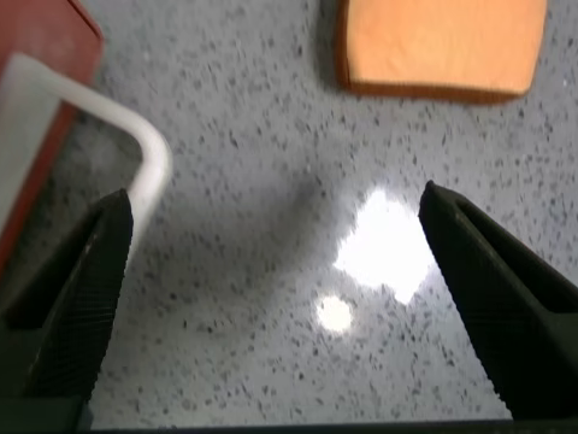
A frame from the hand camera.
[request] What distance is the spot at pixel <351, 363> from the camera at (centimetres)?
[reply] 19.0
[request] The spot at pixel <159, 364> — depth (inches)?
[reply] 6.9
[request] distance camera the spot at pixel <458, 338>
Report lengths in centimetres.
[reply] 19.7
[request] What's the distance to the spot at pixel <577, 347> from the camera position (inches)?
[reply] 3.0
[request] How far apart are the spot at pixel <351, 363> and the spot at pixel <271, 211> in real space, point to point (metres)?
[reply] 0.082
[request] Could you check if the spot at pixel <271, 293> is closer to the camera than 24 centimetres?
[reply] Yep.
